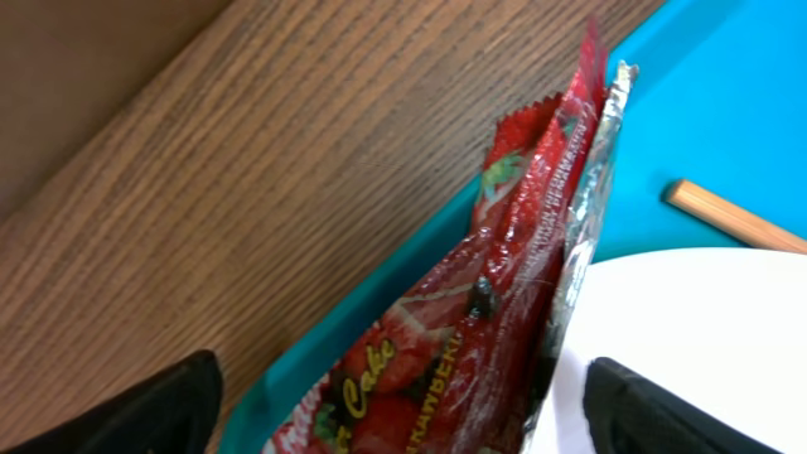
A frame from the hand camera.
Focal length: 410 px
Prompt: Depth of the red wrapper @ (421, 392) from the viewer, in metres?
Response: 0.082 metres.

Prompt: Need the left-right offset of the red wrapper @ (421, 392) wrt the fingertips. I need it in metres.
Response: Right by 0.004 metres.

